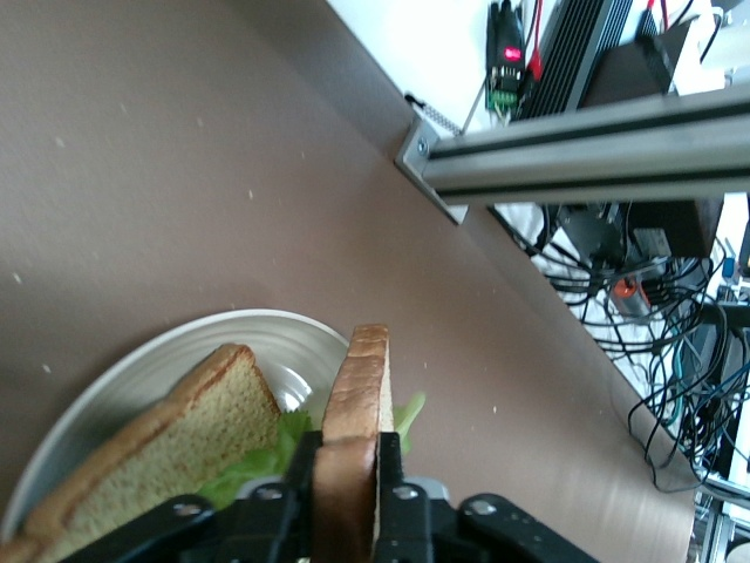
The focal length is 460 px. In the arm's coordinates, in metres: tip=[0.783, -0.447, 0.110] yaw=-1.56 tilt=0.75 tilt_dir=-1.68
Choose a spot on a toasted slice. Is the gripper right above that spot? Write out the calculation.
Toasted slice: at (219, 413)
Where the gripper would land: (239, 389)
Error right in the picture ≈ -0.011 m
Error up in the picture ≈ -0.008 m
Picture right, in the arm's axes = (cos(yaw), sin(yaw)) = (cos(-1.56), sin(-1.56)) = (0.011, -1.000)
Picture up, in the arm's axes = (-sin(yaw), cos(yaw)) = (1.000, 0.011)
Move = error right × picture right + error up × picture up = -0.011 × (0.011, -1.000) + (-0.008) × (1.000, 0.011) = (-0.008, 0.011) m
Goal = tip + move = (0.783, -0.447) + (-0.008, 0.011) = (0.775, -0.436) m
Distance to move = √((-0.008)² + 0.011²) = 0.014 m
Lined up (within 0.02 m)? 0.014 < 0.02, so yes
